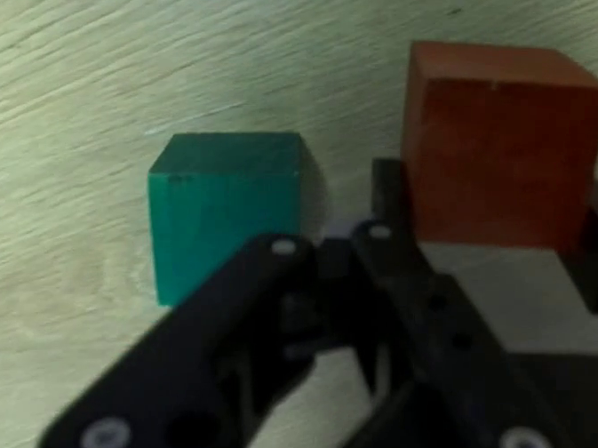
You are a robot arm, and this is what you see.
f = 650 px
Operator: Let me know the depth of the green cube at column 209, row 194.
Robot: 21.5 centimetres.
